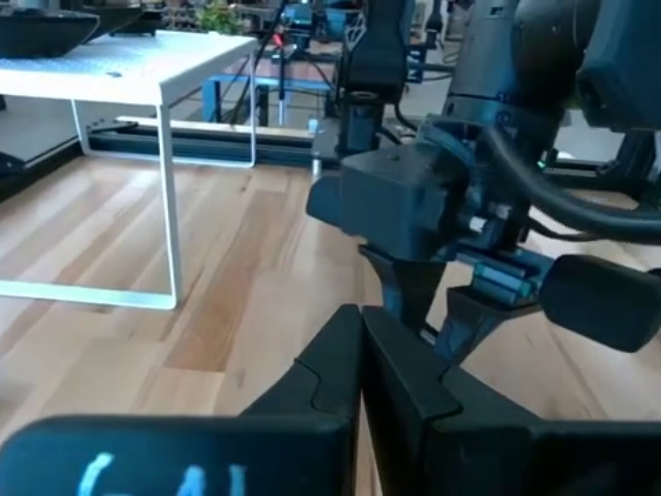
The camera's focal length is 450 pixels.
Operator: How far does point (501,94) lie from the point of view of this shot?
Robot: 0.189 m
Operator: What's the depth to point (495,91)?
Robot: 0.190 m
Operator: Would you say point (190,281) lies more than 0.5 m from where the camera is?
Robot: Nope
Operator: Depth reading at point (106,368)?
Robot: 0.263 m
